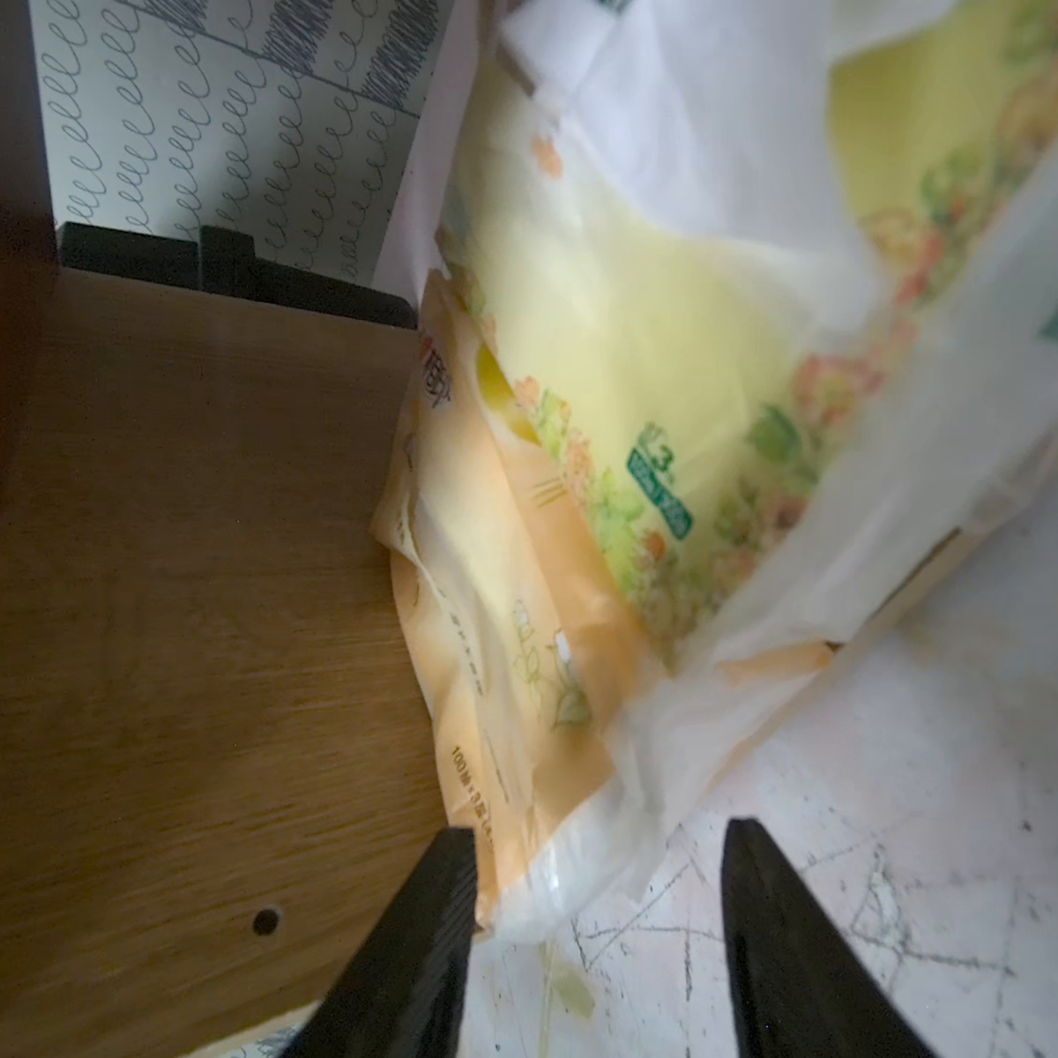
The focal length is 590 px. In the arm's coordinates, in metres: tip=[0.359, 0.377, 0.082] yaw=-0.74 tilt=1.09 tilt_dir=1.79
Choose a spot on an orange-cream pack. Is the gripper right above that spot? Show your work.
Orange-cream pack: pixel (505, 659)
Going straight down, the gripper lands at: (846, 779)
Offset right in the image ≈ -0.033 m
Offset up in the image ≈ 0.024 m
Image right, in the arm's axes = (cos(yaw), sin(yaw)) = (cos(-0.74), sin(-0.74)) = (0.738, -0.674)
Image up, in the arm's axes = (-sin(yaw), cos(yaw)) = (0.674, 0.738)
Move = offset right * image right + offset up * image up = -0.033 * (0.738, -0.674) + 0.024 * (0.674, 0.738) = (-0.008, 0.040) m
Target = tip + move = (0.359, 0.377) + (-0.008, 0.040) = (0.351, 0.417) m
Length of the move = sqrt((-0.008)^2 + 0.040^2) = 0.041 m
Lined up (within 0.02 m)? 0.041 >= 0.02, so no
